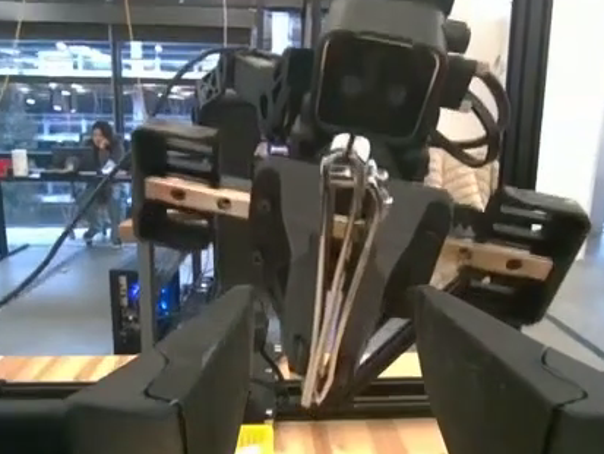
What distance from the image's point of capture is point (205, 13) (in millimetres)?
4208

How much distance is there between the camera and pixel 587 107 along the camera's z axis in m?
3.87

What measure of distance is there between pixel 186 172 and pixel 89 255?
14.681ft

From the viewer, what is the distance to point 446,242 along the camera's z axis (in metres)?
0.19

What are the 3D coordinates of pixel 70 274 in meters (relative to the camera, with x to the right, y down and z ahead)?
(-1.848, 0.379, 3.762)

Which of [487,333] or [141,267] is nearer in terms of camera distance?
[487,333]

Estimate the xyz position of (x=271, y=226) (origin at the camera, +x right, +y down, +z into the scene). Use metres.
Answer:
(-0.012, 0.000, 0.183)

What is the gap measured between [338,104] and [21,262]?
4526 millimetres

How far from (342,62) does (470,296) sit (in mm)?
115

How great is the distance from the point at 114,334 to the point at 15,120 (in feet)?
9.20

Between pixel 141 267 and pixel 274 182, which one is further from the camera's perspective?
pixel 141 267

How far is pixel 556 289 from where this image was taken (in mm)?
197

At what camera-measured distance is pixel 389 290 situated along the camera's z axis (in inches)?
7.33

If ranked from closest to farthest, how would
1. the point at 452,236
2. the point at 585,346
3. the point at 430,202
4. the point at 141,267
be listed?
the point at 430,202 → the point at 452,236 → the point at 141,267 → the point at 585,346

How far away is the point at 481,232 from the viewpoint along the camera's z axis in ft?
0.66

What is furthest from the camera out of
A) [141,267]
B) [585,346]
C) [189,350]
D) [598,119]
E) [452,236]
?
[598,119]

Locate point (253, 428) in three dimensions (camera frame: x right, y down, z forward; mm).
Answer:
(-53, 222, 523)

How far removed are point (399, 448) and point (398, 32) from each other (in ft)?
1.74

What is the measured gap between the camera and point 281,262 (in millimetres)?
182

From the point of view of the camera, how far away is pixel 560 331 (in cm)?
292.4

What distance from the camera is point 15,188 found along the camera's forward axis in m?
4.24

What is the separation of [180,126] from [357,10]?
0.276 feet
